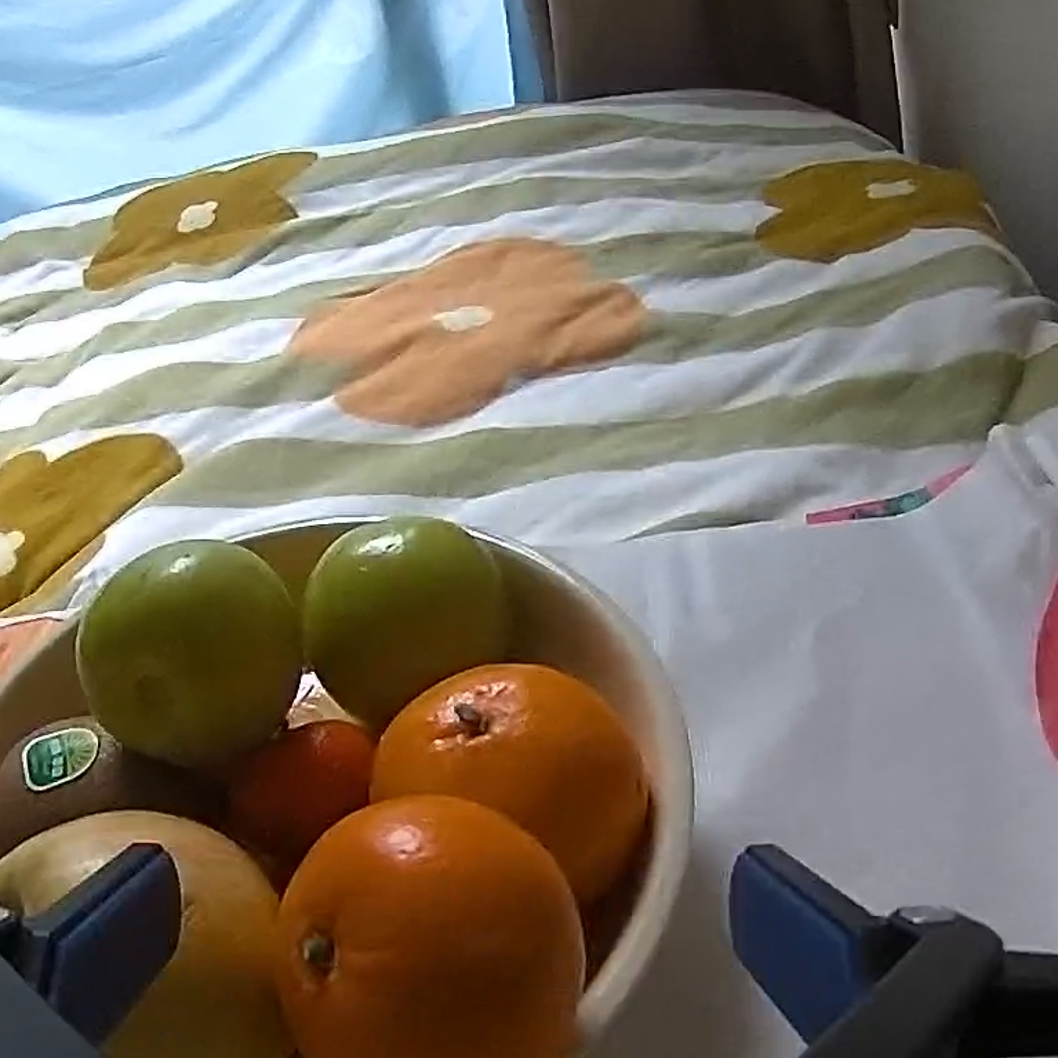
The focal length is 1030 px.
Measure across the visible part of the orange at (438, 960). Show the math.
Actual size ≈ 5.0 cm
Endpoints: (284, 955), (584, 966)
Size in the image = √((584 - 284)² + (966 - 955)²) = 300 px
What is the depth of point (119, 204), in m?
1.143
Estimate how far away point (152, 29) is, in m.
1.287
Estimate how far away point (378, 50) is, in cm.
133.9
